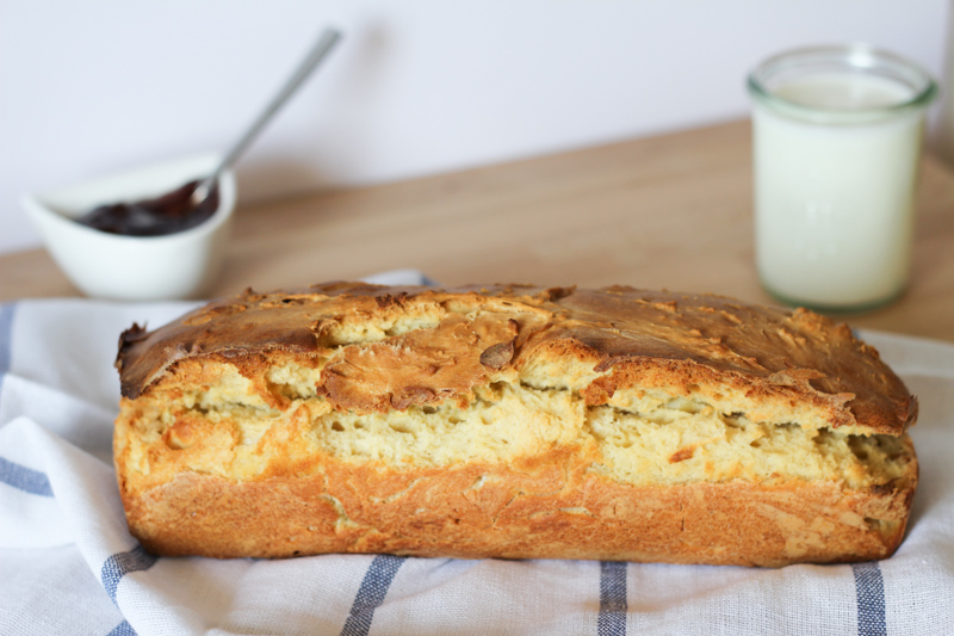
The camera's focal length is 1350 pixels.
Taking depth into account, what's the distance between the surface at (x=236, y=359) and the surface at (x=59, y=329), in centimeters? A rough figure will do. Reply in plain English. The segment joining the surface at (x=236, y=359) and the surface at (x=59, y=329) has a length of 14 cm.
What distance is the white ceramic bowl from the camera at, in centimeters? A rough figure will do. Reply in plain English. The white ceramic bowl appears at a camera distance of 56 cm.
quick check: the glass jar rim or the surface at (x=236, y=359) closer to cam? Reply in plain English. Of the glass jar rim and the surface at (x=236, y=359), nearest the camera position is the surface at (x=236, y=359).
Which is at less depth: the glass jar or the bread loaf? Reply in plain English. Checking the glass jar against the bread loaf, the one with less depth is the bread loaf.
